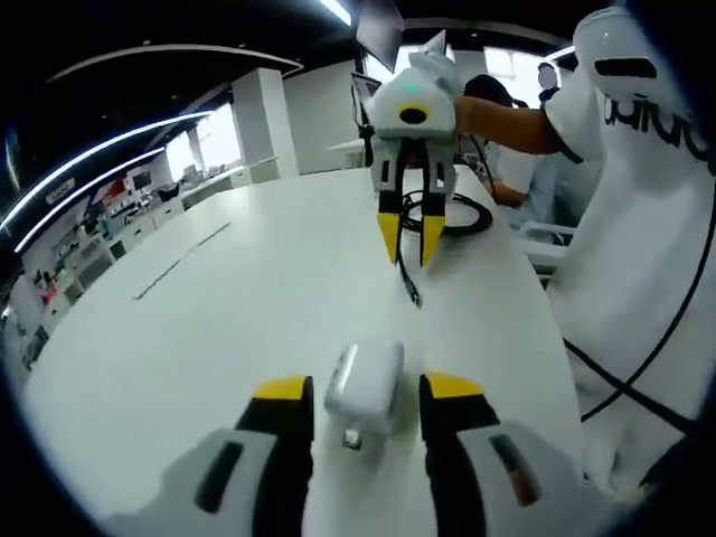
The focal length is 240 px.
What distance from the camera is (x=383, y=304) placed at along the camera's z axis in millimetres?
191

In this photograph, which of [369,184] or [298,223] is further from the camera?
[369,184]

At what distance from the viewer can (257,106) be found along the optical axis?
3.24m

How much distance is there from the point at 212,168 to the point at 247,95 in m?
2.10

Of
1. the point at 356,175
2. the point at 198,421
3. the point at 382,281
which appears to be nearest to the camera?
the point at 198,421

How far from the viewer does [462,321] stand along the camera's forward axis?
0.530 ft

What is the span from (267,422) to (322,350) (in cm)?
9.9

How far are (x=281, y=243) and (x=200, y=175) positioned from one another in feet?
16.81

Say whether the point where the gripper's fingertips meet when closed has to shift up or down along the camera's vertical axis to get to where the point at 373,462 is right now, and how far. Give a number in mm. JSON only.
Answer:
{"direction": "down", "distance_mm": 51}

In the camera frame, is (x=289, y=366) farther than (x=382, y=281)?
No

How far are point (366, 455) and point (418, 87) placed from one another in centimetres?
26.7

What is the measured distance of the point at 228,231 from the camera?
1.384 feet

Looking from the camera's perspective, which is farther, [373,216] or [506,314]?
[373,216]

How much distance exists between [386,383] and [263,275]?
0.682ft

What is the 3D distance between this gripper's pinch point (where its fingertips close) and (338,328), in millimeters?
55

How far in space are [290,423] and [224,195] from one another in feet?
3.42

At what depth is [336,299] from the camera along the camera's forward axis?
206 millimetres

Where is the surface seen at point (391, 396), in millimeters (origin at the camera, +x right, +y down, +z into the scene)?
(13, 57, 94)

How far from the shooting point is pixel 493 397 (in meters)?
0.11

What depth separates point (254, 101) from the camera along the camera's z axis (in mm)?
3192

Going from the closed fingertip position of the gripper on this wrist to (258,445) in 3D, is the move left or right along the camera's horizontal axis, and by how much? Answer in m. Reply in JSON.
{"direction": "left", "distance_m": 0.028}

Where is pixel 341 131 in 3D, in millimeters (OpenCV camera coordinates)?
(-434, -2824, 4301)

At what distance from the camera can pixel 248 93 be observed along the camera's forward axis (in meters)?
3.10

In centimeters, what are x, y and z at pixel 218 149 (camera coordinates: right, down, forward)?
(-338.0, -277.8, 426.6)

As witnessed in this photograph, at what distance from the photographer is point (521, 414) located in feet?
0.30

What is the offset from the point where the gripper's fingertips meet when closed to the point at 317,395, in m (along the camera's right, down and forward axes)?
(-0.026, 0.029, 0.006)

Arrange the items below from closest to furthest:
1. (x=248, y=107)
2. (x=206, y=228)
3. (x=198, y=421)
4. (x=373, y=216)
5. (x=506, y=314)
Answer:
(x=198, y=421) → (x=506, y=314) → (x=373, y=216) → (x=206, y=228) → (x=248, y=107)
